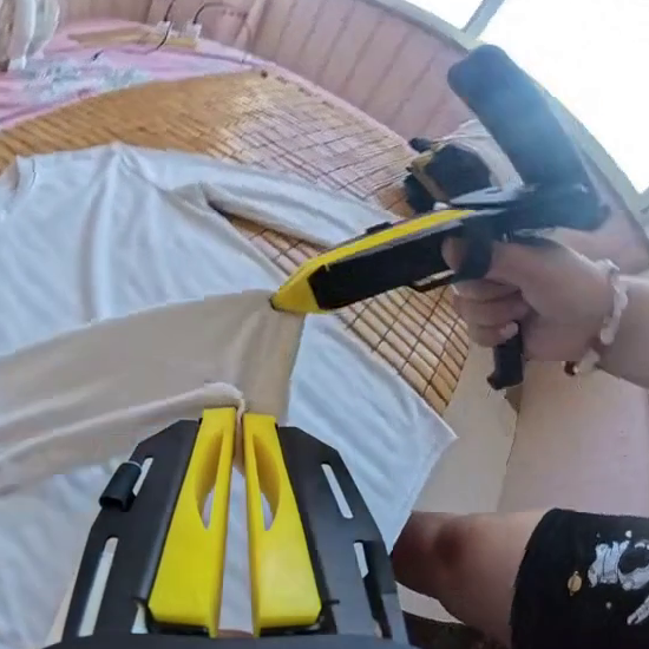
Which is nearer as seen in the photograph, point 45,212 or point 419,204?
point 45,212

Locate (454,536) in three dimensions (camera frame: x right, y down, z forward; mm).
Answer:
(190, 264, 373)

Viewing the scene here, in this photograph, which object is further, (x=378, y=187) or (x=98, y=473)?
(x=378, y=187)

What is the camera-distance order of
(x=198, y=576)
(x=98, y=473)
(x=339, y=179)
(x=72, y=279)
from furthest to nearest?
(x=339, y=179) → (x=72, y=279) → (x=98, y=473) → (x=198, y=576)

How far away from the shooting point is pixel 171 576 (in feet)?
0.16

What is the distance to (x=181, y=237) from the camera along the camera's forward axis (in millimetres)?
353

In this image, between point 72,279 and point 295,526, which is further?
point 72,279

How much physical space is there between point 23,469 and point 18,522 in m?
0.04

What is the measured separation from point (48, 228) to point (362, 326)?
0.39 metres

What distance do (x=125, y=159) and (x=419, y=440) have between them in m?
0.53

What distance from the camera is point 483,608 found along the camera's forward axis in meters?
0.27

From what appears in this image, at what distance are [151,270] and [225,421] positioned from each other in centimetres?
26.6

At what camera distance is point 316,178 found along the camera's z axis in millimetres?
557

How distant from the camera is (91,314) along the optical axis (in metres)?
0.26

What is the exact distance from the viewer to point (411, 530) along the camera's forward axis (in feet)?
1.47

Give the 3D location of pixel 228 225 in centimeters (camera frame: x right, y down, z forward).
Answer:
(-11.0, -12.3, 39.1)

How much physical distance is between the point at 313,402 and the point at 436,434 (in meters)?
0.16

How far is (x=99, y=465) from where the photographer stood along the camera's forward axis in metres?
0.20

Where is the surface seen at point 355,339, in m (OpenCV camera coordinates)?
(0.036, 0.016, 0.385)

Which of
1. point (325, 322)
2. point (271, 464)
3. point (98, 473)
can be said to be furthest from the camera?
point (325, 322)

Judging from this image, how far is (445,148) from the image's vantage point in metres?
0.56

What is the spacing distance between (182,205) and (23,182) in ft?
0.74

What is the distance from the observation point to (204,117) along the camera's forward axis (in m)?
0.56
